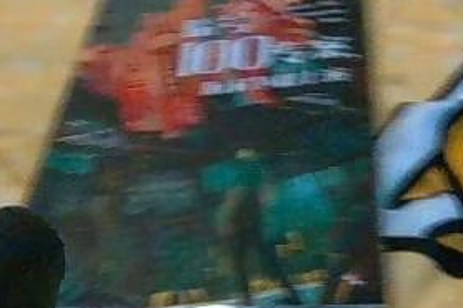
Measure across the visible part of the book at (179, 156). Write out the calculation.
Physical size ≈ 13.8 cm
Edge pixels: (41, 165), (372, 144)
Size in pixels = sqrt((372 - 41)^2 + (165 - 144)^2) = 332 px
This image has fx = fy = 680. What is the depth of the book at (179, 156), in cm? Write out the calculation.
Depth = focal length * physical size / size in pixels = 680 * 13.8 / 332 = 28.3 cm
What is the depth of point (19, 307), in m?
0.09
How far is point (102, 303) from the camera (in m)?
0.24
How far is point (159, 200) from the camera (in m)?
0.27
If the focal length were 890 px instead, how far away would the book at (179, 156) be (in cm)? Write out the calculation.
Depth = focal length * physical size / size in pixels = 890 * 13.8 / 332 = 37.0 cm
